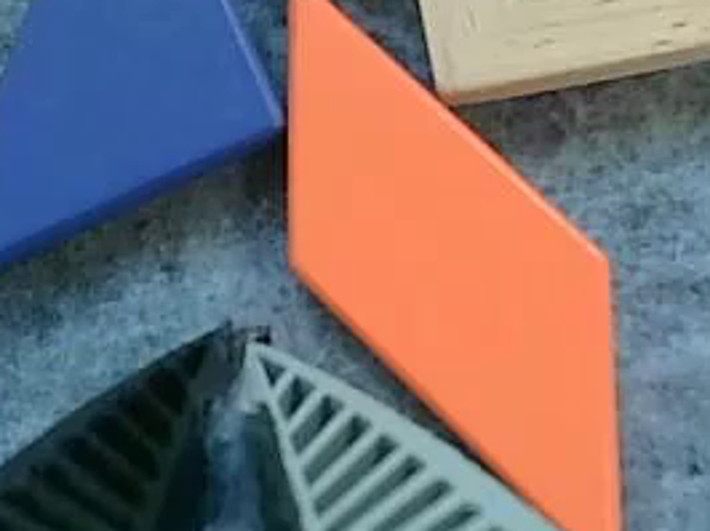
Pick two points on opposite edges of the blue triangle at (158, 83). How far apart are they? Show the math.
Actual size ≈ 3.3 cm
Opposite edges: (19, 29), (280, 131)
Apparent size = sqrt((280 - 19)^2 + (131 - 29)^2) = 280 px
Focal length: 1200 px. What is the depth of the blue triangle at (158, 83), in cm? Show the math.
Distance = focal length * actual size / apparent size = 1200 * 3.3 / 280 = 14.1 cm
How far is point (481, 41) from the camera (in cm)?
13.5
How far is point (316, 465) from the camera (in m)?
0.11
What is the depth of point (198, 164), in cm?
13.8
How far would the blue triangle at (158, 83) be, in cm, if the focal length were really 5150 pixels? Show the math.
Distance = focal length * actual size / apparent size = 5150 * 3.3 / 280 = 60.7 cm
